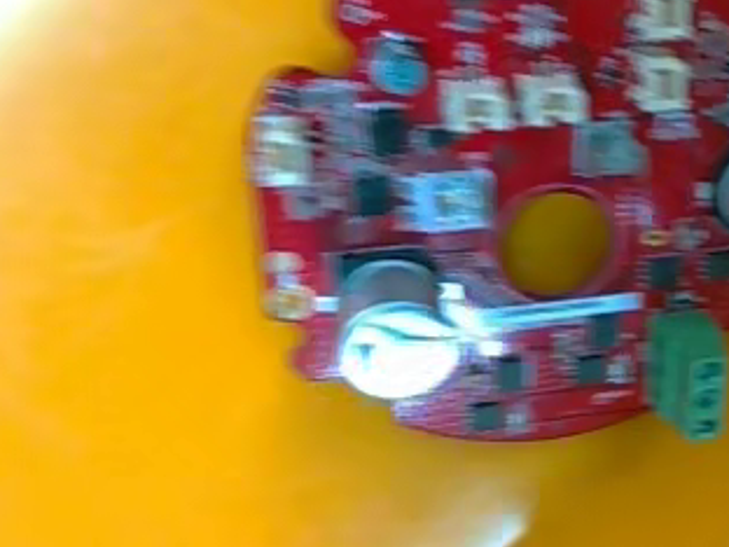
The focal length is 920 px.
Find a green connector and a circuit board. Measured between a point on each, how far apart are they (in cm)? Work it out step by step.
Green connector: at (688, 372), depth ≈ 14.3 cm
Circuit board: at (632, 61), depth ≈ 13.6 cm
Offset across the image ≈ 4.9 cm
Depth offset = 14.3 - 13.6 = 0.7 cm
Straight-line distance = sqrt(offset across the image^2 + depth offset^2) = sqrt(4.9^2 + 0.7^2) = 4.9 cm
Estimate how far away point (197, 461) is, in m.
0.150
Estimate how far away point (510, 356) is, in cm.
15.0
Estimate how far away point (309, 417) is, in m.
0.152
